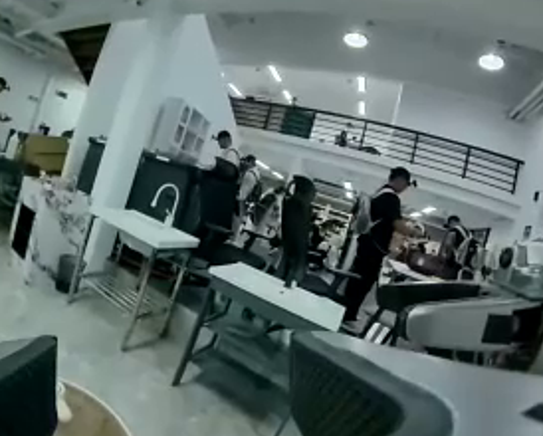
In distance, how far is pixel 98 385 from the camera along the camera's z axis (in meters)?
1.34

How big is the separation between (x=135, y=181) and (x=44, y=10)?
2.91 m

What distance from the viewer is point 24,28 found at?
2984mm

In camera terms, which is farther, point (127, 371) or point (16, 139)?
point (16, 139)

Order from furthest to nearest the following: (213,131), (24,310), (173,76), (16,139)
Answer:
(213,131), (173,76), (16,139), (24,310)

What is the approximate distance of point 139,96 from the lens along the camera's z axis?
2.19 m

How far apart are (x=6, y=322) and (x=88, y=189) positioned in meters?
1.61

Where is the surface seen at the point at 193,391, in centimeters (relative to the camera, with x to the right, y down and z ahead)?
(-42.3, 107.6, 168.6)

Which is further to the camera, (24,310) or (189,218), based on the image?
(189,218)

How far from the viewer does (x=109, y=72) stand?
8.789 feet

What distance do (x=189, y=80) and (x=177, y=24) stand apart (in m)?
1.65

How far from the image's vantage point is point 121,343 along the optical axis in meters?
1.75

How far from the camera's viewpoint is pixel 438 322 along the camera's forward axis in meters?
0.20

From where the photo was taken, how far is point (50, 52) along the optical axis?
3687 millimetres

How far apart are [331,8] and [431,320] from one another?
2.40 m

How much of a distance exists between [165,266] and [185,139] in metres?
2.23

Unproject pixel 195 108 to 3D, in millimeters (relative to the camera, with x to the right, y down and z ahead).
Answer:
(-1063, -1622, 4127)

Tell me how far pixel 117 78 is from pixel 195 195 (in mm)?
1631

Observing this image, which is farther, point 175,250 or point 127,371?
point 175,250

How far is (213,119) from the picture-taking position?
4.86 m

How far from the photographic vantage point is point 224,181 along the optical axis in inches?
102.90

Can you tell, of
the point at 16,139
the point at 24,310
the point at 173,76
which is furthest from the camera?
the point at 173,76

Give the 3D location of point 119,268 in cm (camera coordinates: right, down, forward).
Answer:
(-127.5, 46.3, 234.7)
